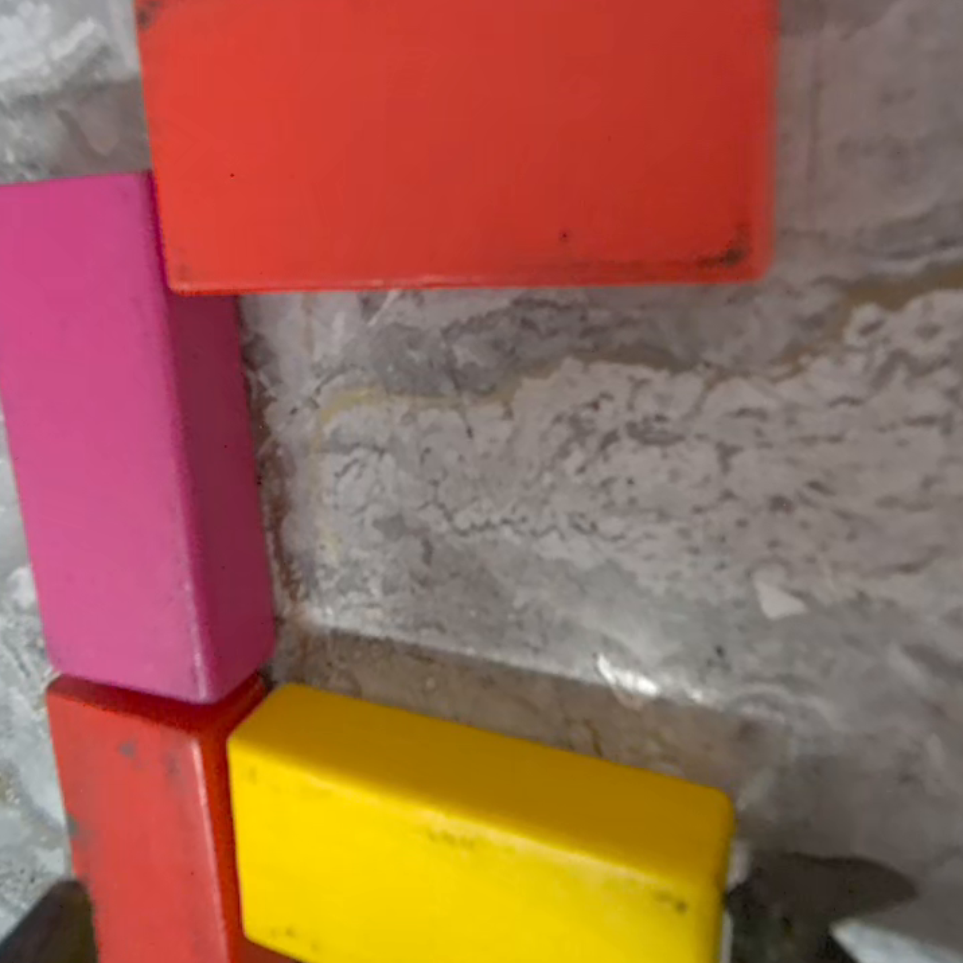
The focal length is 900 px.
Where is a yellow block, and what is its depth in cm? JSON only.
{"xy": [494, 877], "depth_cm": 10.1}
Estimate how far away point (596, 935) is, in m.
0.097
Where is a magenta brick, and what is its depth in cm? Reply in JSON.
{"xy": [117, 355], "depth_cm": 10.3}
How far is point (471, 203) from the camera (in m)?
0.081
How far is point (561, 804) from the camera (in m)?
0.101
